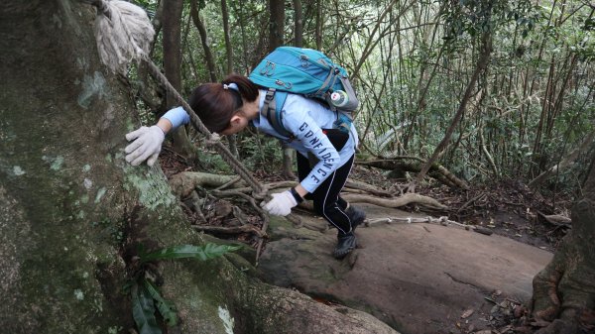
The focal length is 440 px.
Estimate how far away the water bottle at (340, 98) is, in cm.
263.3
